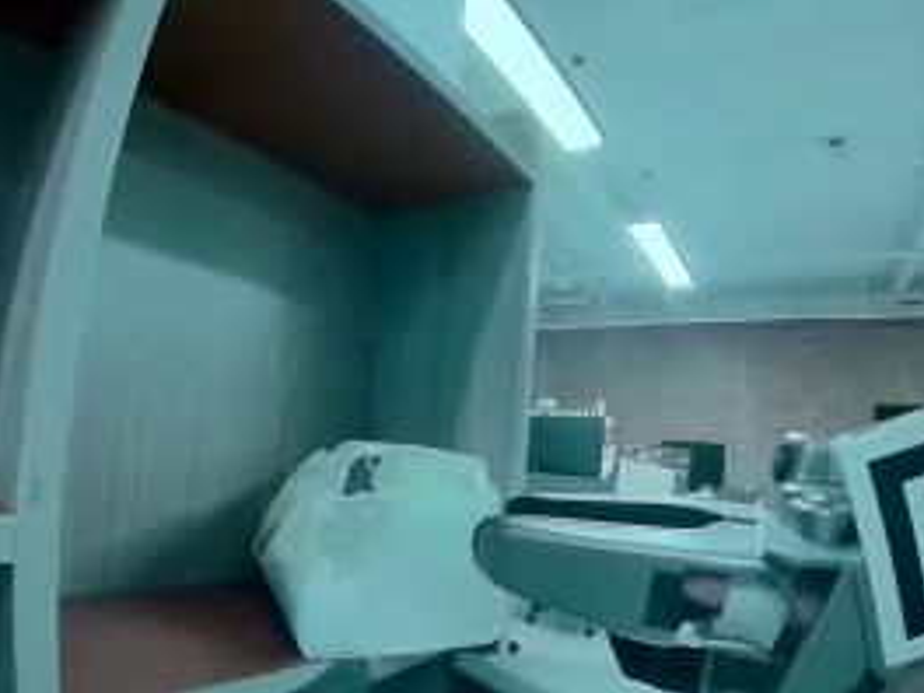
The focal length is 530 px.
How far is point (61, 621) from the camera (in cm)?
20.1
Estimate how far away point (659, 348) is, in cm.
431.5
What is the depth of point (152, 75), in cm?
23.1
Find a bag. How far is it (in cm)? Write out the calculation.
Position in the image: (369, 530)
Edge pixels: (372, 441), (386, 657)
Apparent span = √((386 - 372)² + (657 - 441)²) = 216 px
True span ≈ 9.5 cm
Depth = focal length × true span / apparent span = 530 × 9.5 / 216 = 23.3 cm
